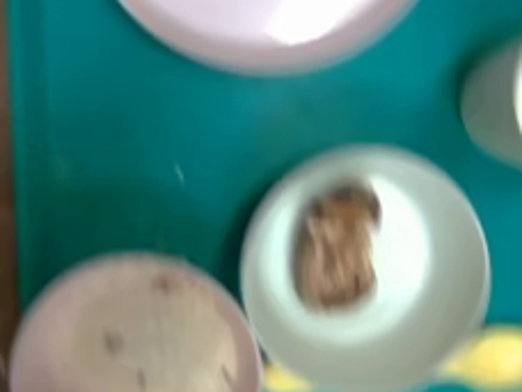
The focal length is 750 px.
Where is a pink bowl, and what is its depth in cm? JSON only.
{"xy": [133, 356], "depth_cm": 38.5}
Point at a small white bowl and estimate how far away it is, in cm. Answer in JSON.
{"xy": [369, 349], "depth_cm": 38.9}
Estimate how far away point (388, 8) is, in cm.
37.8
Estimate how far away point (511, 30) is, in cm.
39.4
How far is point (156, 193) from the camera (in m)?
0.393
